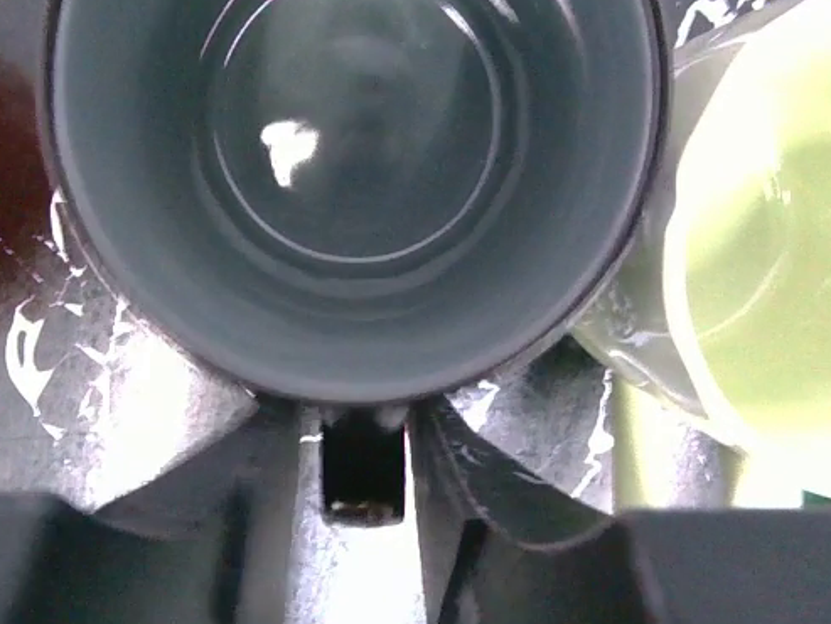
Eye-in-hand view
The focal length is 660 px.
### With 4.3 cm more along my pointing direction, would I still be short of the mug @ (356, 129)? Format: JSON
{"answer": false}

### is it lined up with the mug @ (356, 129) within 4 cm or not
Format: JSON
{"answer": false}

